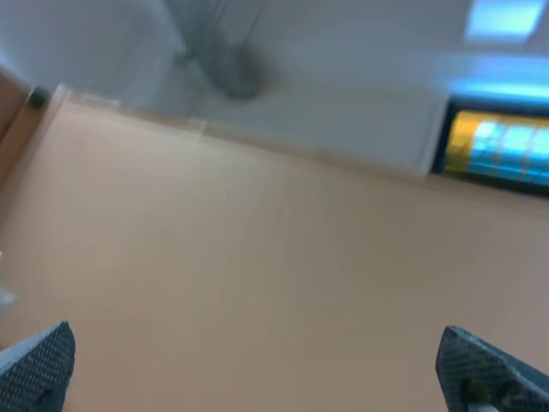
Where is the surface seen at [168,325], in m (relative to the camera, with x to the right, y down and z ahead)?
(-0.216, 0.243, 0.756)

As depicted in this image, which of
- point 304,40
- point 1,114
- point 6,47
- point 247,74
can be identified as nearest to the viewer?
point 1,114

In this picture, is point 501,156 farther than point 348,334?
Yes

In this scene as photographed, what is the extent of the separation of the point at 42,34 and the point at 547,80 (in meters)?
3.154

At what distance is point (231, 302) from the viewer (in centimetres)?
74.0

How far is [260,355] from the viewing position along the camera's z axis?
0.691 meters

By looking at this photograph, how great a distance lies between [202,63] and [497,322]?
9.173 ft

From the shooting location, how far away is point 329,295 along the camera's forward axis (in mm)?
698

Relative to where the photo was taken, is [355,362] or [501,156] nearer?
[355,362]

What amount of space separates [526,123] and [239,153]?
240.3cm

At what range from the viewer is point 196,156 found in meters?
0.885

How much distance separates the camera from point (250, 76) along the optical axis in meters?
3.127

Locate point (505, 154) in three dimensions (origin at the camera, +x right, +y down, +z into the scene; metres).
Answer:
(1.483, -0.329, 2.481)

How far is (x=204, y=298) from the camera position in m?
0.756

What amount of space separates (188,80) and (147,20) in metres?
0.612

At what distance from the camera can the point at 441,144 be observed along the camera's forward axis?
2596 mm

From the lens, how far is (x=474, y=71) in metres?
2.515

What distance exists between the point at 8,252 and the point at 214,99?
8.186 feet

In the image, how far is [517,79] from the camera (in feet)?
8.023

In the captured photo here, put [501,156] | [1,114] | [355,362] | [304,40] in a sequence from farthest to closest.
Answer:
[304,40]
[501,156]
[1,114]
[355,362]

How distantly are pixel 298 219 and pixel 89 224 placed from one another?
0.513 meters

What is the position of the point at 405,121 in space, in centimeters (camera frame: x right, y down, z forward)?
(91.6, -59.5, 268.1)
